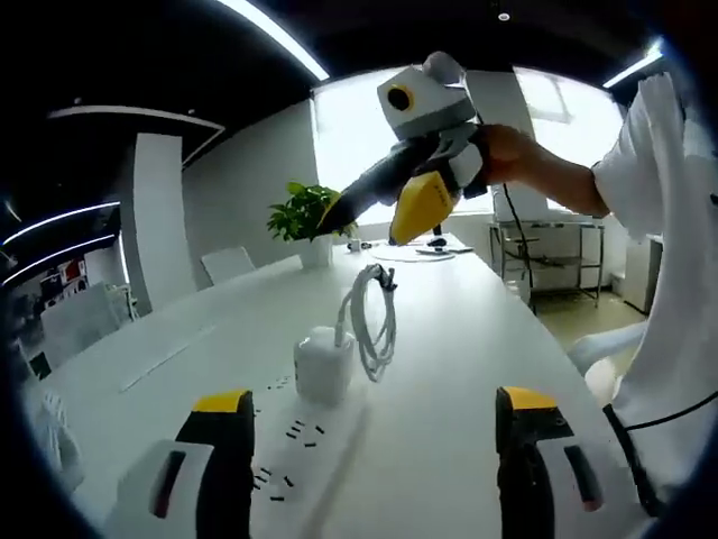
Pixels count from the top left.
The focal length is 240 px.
Relative to the camera, the point at (374, 108) sits at a depth of 200.5 centimeters.
How much farther the table near (449, 337) is than the charger near (323, 362) from the camera: 12.5 centimeters.
Between the power strip near (303, 455) and the point at (419, 356), the one that lies farther from the camera is the point at (419, 356).
A straight line from the power strip near (303, 455) to the table near (449, 337) would be 21.5 centimeters long.
The point at (381, 216) sits 227.7 centimeters from the camera.
The z-distance from the camera to the point at (531, 357) is 19.5 centimeters.
The depth of the point at (259, 252) is 259.6 centimeters.
